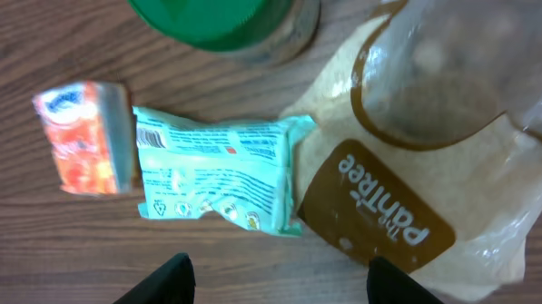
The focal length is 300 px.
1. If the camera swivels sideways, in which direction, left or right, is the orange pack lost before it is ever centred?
Right.
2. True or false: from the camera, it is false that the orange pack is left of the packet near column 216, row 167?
False.
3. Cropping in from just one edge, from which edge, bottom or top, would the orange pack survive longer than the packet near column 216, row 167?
Bottom.
